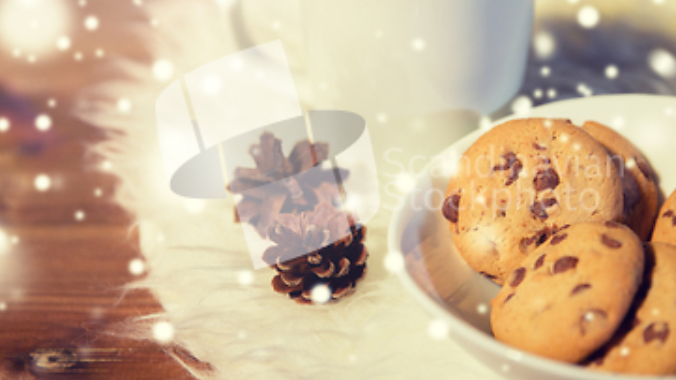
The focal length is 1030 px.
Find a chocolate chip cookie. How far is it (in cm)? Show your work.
Location: (527, 191)
Opposite edges: (452, 233), (603, 148)
Apparent span = sqrt((603 - 452)**2 + (233 - 148)**2) = 173 px
Physical span ~ 5.6 cm
Depth = focal length * physical span / apparent span = 1030 * 5.6 / 173 = 33.3 cm
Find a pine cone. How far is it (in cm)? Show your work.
Location: (281, 184)
Opposite edges: (238, 203), (347, 171)
Apparent span = sqrt((347 - 238)**2 + (203 - 171)**2) = 114 px
Physical span ~ 4.2 cm
Depth = focal length * physical span / apparent span = 1030 * 4.2 / 114 = 37.9 cm
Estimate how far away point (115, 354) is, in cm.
34.5
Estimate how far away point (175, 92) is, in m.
0.453
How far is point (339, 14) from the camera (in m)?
0.361
